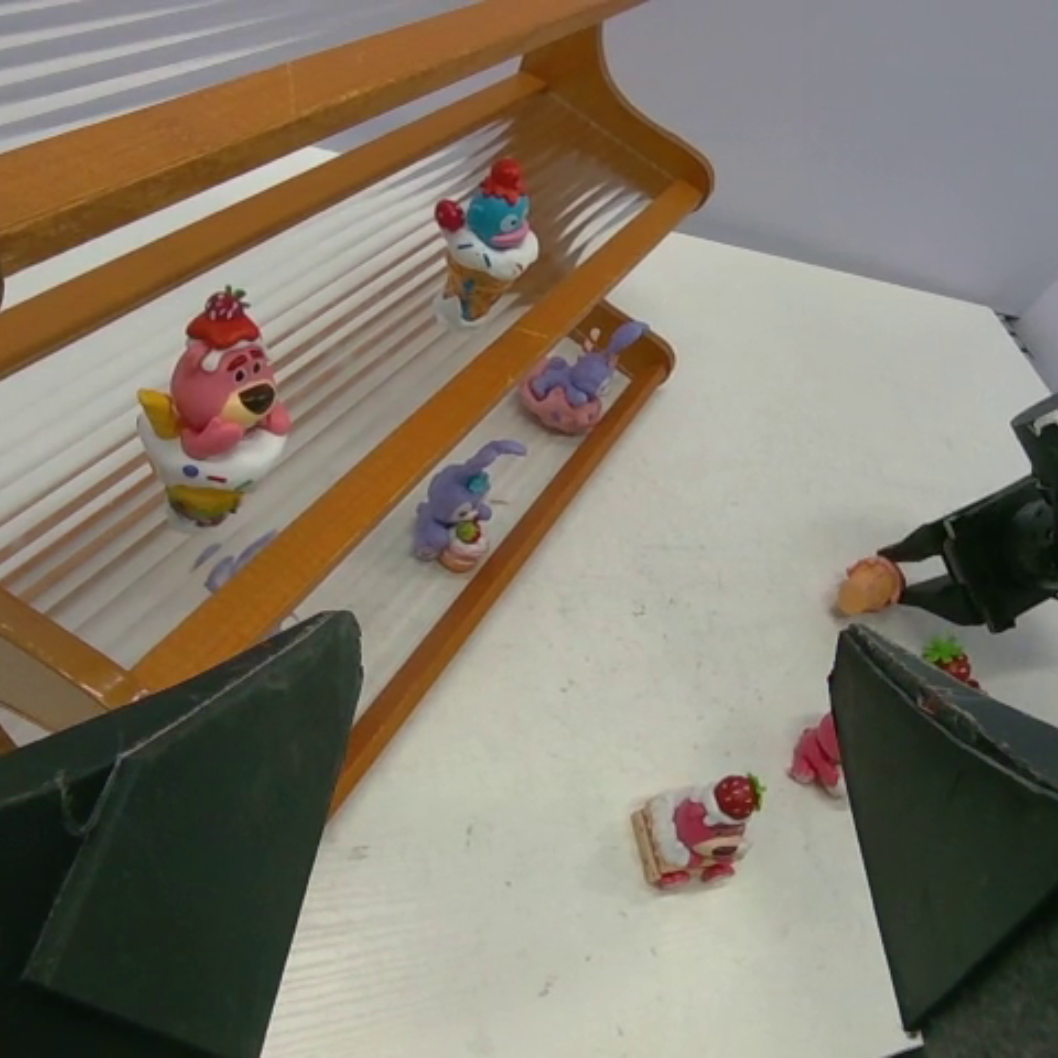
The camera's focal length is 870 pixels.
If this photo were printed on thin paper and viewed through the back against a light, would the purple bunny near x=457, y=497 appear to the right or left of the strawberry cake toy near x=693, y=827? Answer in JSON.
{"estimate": "right"}

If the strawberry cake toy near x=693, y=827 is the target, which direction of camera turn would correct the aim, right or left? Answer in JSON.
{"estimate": "right"}

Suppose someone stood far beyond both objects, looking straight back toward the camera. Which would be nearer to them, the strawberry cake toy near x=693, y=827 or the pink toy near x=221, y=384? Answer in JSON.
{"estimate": "the strawberry cake toy"}

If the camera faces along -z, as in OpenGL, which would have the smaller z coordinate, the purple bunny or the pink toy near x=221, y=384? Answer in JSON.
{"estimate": "the purple bunny"}

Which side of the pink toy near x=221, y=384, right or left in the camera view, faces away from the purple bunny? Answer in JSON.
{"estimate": "left"}

